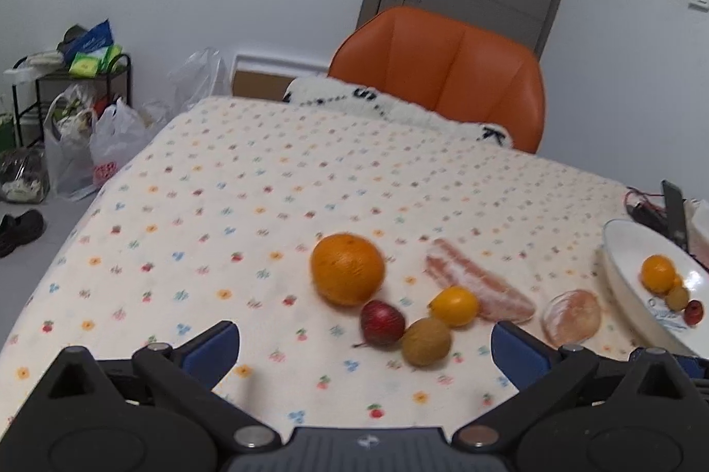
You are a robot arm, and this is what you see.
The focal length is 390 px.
Q1. width of the small red fruit at column 381, row 322 (cm)?
A1. 2.5 centimetres

Q2. the large orange, width
(Unit: cm)
A2. 4.2 centimetres

Q3. Edge to edge, how wide is the brown fruit at column 426, row 342 (cm)?
A3. 2.8 centimetres

Q4. Which has the larger depth value, the large orange or the tablecloth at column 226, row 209?
A4. the tablecloth

Q5. Say the depth of the small yellow citrus. (Unit: cm)
A5. 21.9 centimetres

